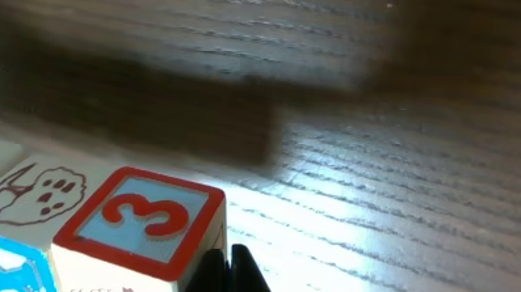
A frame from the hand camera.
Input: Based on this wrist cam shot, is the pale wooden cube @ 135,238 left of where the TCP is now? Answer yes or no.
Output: Yes
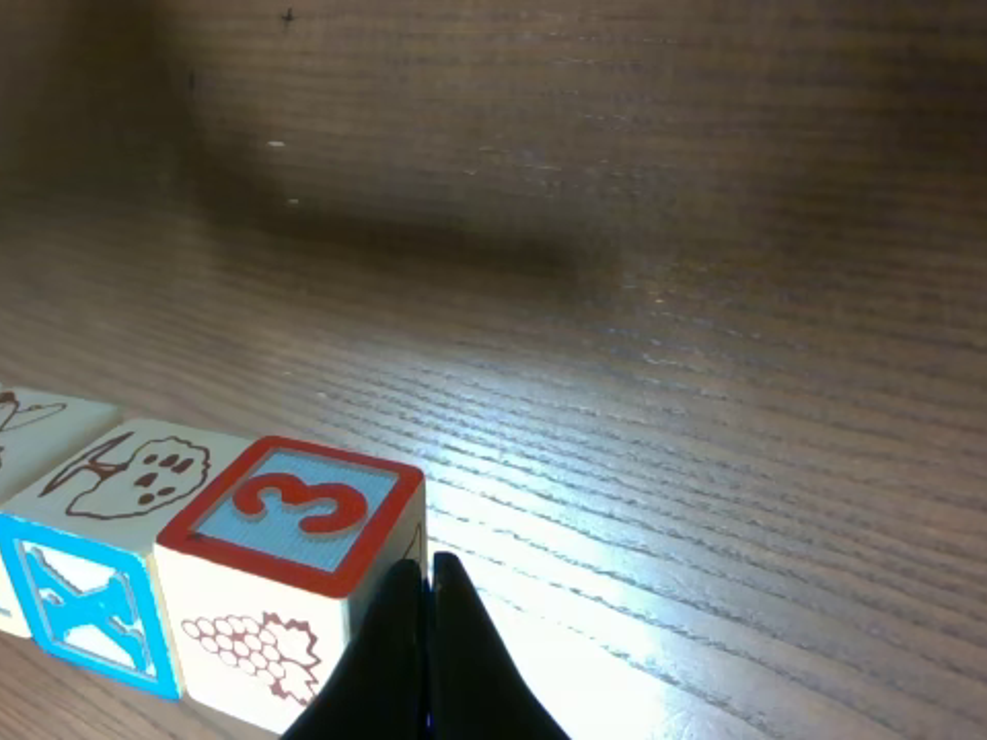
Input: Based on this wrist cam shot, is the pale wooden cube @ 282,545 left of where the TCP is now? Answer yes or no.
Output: Yes
